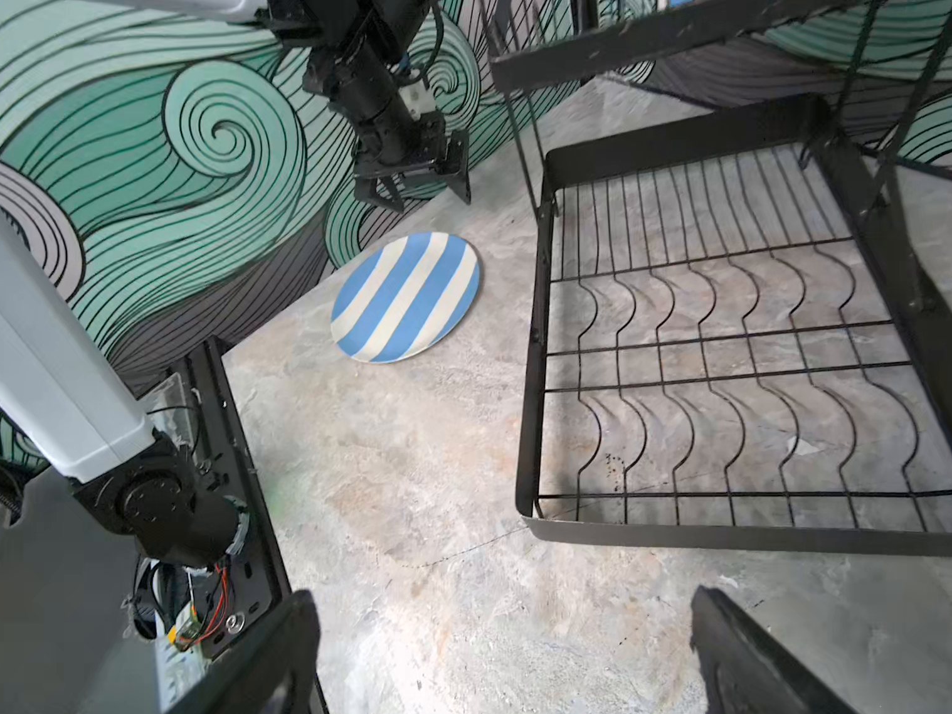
you're the gripper. is the dish rack near (x=763, y=398) less than 60 cm from your fingertips?
A. Yes
B. No
-> A. Yes
